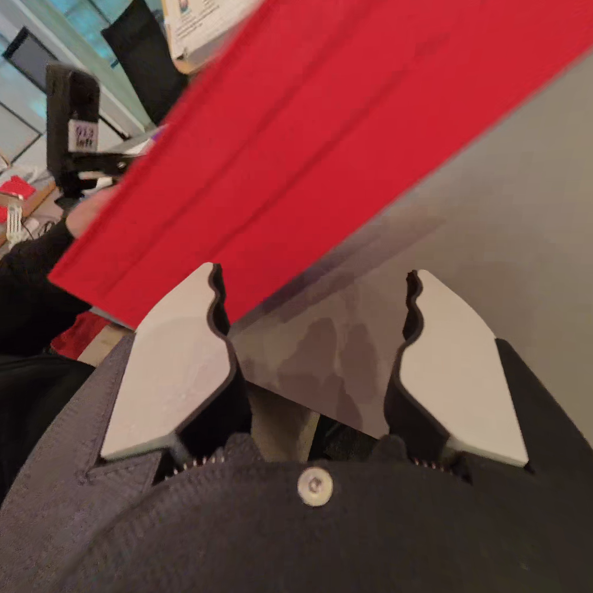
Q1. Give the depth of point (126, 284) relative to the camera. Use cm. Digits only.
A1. 17.4

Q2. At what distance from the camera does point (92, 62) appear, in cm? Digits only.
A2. 426.7

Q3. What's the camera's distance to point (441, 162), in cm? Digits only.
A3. 14.0

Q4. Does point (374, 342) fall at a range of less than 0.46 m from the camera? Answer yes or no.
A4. Yes.

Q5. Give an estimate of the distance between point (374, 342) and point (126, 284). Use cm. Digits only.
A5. 18.8

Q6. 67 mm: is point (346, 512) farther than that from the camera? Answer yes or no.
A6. No.

